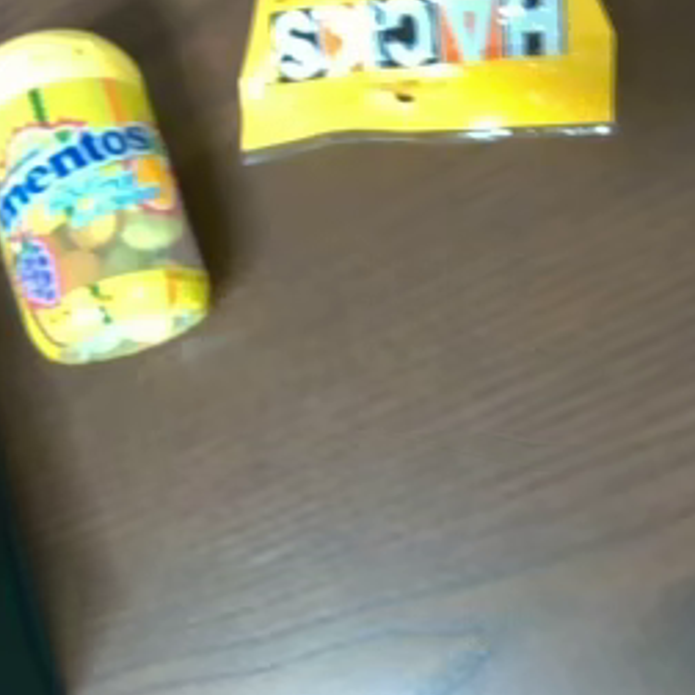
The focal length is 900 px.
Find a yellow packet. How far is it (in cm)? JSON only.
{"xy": [428, 34], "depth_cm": 26.5}
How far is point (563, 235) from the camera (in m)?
0.274
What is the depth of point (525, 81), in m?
0.264
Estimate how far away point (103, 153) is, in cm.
25.9
